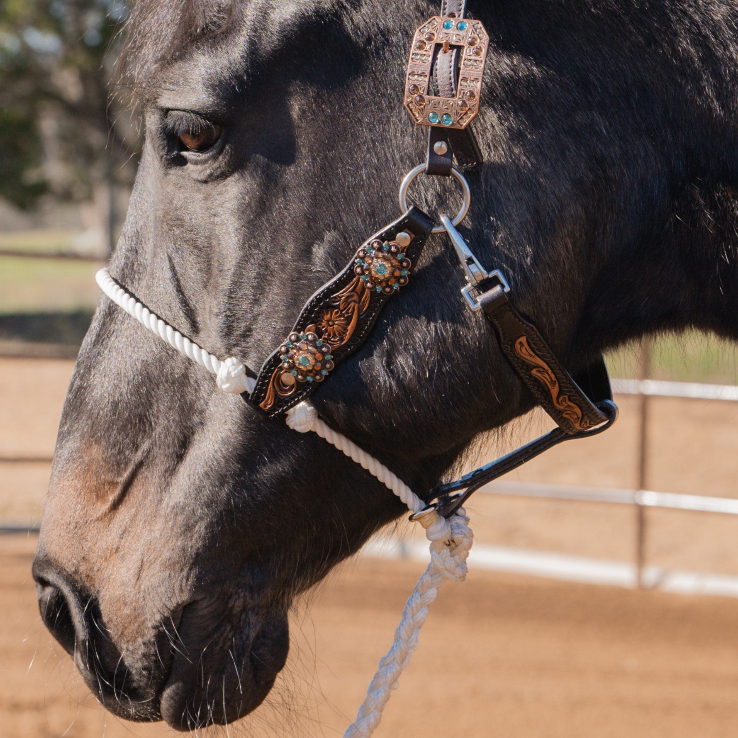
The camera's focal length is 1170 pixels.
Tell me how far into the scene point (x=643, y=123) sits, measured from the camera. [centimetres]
Around 92.3 centimetres.

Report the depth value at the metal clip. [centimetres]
Around 90.6 centimetres.

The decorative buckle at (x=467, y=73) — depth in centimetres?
Around 88.4 centimetres.

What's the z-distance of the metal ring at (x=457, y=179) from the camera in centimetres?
Around 90.8 centimetres.

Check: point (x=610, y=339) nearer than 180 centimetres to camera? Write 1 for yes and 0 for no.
1

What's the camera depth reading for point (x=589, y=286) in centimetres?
Around 95.5 centimetres.

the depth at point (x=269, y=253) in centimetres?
Around 93.1 centimetres.

